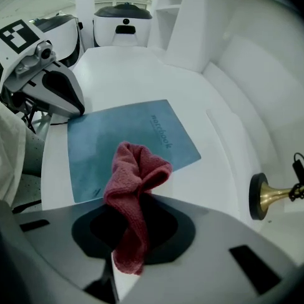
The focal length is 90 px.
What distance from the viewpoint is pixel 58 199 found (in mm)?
93

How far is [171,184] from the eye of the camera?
0.148m

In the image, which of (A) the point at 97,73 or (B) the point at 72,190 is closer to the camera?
(B) the point at 72,190

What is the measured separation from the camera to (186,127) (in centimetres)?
20.1

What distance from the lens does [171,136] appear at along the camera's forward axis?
17.4 centimetres

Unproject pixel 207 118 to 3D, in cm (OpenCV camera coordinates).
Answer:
(15.4, -8.8, 23.8)

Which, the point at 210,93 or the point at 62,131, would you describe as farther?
the point at 210,93

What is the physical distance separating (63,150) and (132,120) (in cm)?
13.3

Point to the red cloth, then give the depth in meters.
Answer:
(136, 173), 0.099 meters

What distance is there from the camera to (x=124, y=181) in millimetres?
81

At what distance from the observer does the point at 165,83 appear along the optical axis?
0.249 meters

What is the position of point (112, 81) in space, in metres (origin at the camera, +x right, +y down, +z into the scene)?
(-0.101, -0.191, 0.200)

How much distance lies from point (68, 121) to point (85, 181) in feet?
0.394

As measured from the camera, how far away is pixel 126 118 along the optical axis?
16.2 centimetres

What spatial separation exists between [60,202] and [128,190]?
0.123m

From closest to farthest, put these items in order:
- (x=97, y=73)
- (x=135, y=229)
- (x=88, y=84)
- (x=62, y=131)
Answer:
1. (x=135, y=229)
2. (x=62, y=131)
3. (x=88, y=84)
4. (x=97, y=73)

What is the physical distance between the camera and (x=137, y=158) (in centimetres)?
12.3

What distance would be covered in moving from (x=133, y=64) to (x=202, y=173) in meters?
0.399
